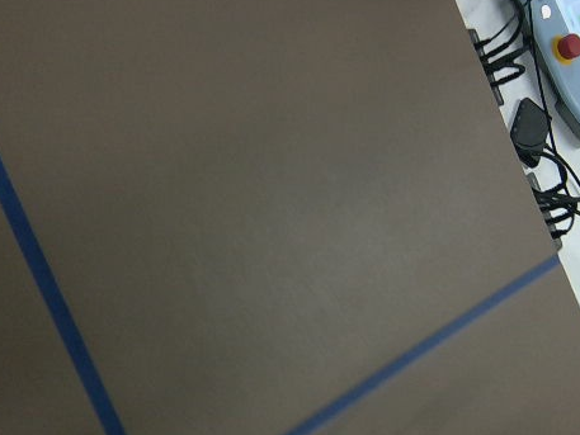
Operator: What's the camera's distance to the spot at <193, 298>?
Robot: 381 mm.
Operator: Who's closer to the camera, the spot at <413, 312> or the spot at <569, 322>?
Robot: The spot at <413, 312>.
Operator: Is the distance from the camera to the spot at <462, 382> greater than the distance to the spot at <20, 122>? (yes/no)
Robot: Yes.
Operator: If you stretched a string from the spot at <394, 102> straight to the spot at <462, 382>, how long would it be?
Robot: 231 mm.
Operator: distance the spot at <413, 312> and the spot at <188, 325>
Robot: 177 mm.
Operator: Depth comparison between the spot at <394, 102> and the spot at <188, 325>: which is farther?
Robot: The spot at <394, 102>.
